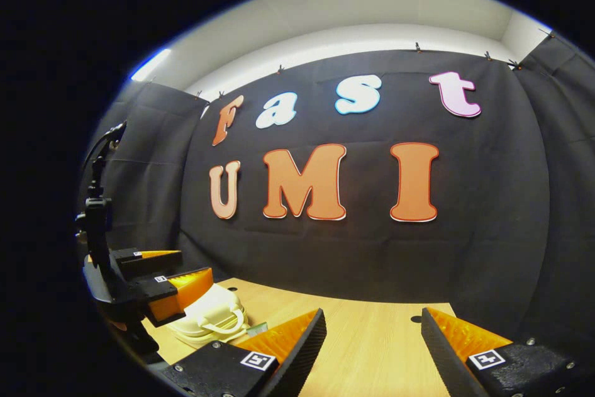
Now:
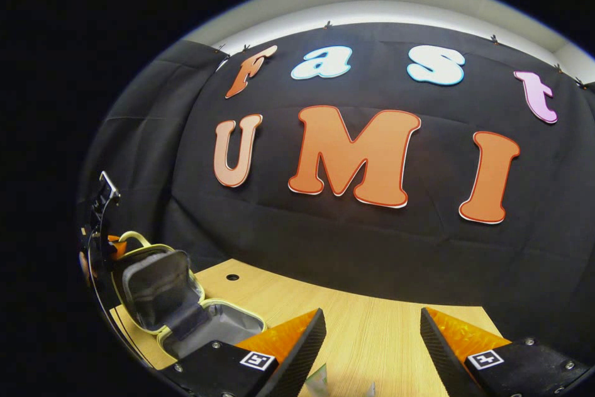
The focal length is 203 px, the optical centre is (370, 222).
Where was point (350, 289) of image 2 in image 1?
[322, 292]
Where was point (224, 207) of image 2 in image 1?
[222, 235]
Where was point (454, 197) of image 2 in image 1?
[385, 204]
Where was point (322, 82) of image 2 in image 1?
[277, 129]
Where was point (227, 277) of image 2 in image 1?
[229, 289]
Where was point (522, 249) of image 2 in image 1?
[469, 240]
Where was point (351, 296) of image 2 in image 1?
[324, 299]
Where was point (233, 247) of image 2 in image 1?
[233, 268]
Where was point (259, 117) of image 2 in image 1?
[238, 163]
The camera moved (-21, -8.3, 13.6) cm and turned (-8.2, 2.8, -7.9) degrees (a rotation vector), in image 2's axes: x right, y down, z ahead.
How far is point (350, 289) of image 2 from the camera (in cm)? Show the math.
Same point in image 1: (322, 292)
Lens distortion: too large to triangulate
Depth ≈ 70.0 cm
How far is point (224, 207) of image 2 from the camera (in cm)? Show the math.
Same point in image 1: (222, 235)
Lens distortion: too large to triangulate
Depth ≈ 67.5 cm
